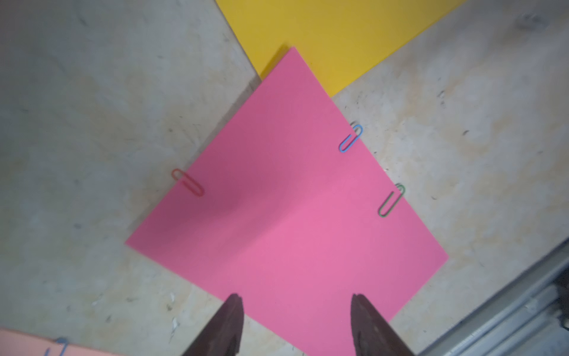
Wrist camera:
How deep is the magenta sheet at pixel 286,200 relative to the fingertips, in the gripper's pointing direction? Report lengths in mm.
roughly 56mm
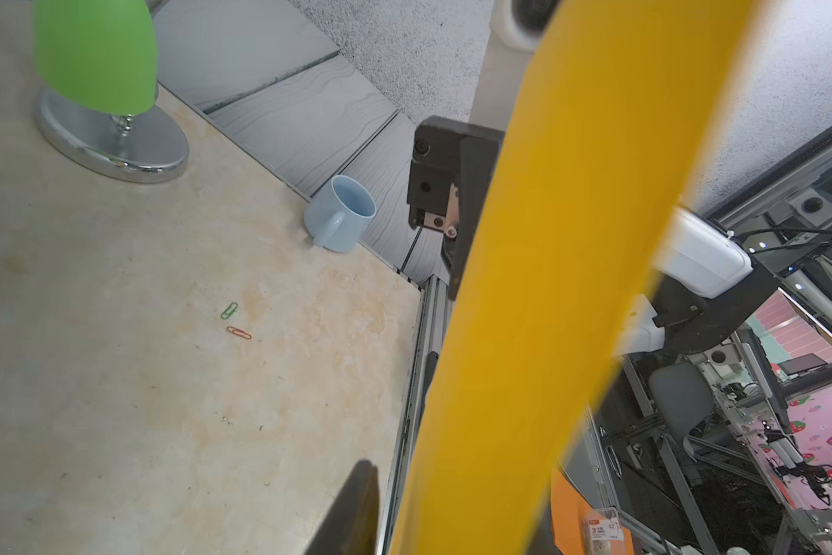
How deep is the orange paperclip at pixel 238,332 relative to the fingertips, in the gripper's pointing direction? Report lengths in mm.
roughly 275mm
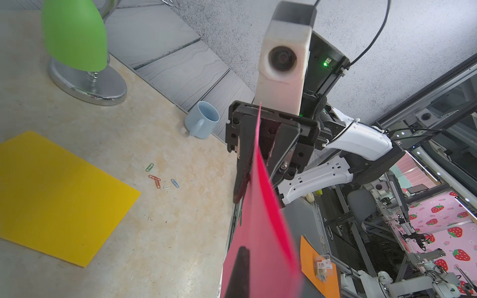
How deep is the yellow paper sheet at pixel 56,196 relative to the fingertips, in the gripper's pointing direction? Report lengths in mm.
roughly 158mm
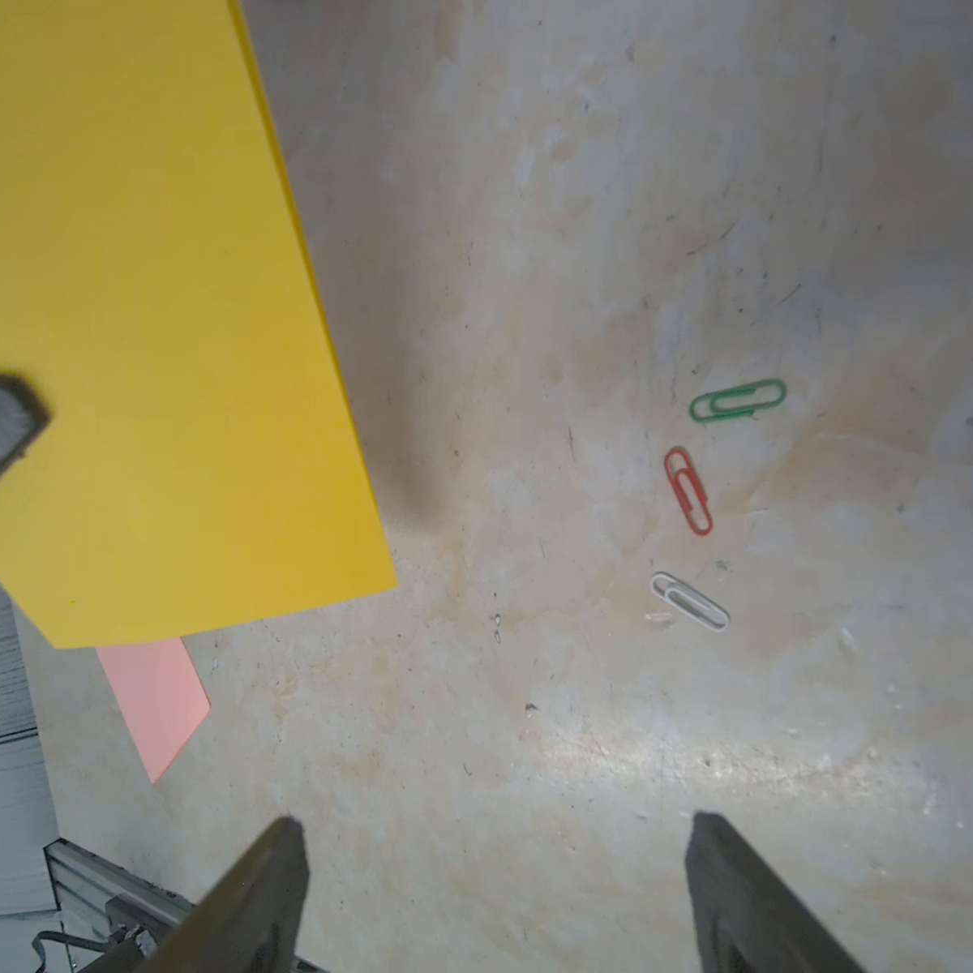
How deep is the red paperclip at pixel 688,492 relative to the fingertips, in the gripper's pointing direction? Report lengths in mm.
roughly 101mm
